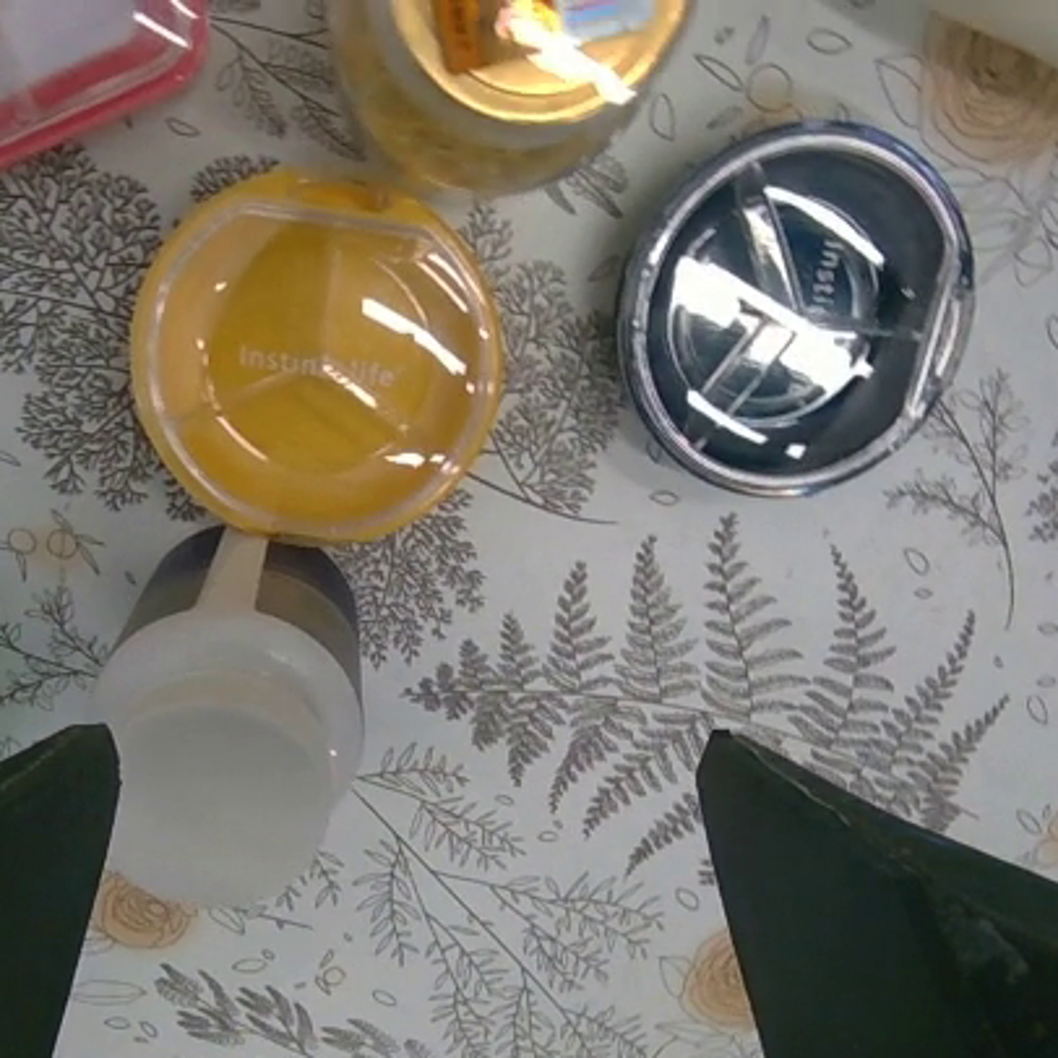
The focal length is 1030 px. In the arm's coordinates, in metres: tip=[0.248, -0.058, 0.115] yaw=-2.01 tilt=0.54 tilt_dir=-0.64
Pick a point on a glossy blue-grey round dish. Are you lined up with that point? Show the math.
Glossy blue-grey round dish: pixel (798, 285)
Spot straight below the gripper: (364, 569)
Gap right in the image ≈ 0.091 m
Gap up in the image ≈ 0.064 m
Image right, in the arm's axes = (cos(yaw), sin(yaw)) = (cos(-2.01), sin(-2.01)) = (-0.425, -0.905)
Image up, in the arm's axes = (-sin(yaw), cos(yaw)) = (0.905, -0.425)
Move = gap right * image right + gap up * image up = 0.091 * (-0.425, -0.905) + 0.064 * (0.905, -0.425) = (0.019, -0.110) m
Target = tip + move = (0.248, -0.058) + (0.019, -0.110) = (0.267, -0.168) m
Length of the move = sqrt(0.019^2 + (-0.110)^2) = 0.112 m
Lined up (within 0.02 m)? 0.112 >= 0.02, so no
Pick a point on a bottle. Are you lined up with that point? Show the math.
Bottle: pixel (493, 97)
Spot straight below the gripper: (364, 569)
Gap right in the image ≈ 0.011 m
Gap up in the image ≈ 0.087 m
Image right, in the arm's axes = (cos(yaw), sin(yaw)) = (cos(-2.01), sin(-2.01)) = (-0.425, -0.905)
Image up, in the arm's axes = (-sin(yaw), cos(yaw)) = (0.905, -0.425)
Move = gap right * image right + gap up * image up = 0.011 * (-0.425, -0.905) + 0.087 * (0.905, -0.425) = (0.074, -0.047) m
Target = tip + move = (0.248, -0.058) + (0.074, -0.047) = (0.322, -0.105) m
Length of the move = sqrt(0.074^2 + (-0.047)^2) = 0.088 m
Lined up (within 0.02 m)? 0.088 >= 0.02, so no
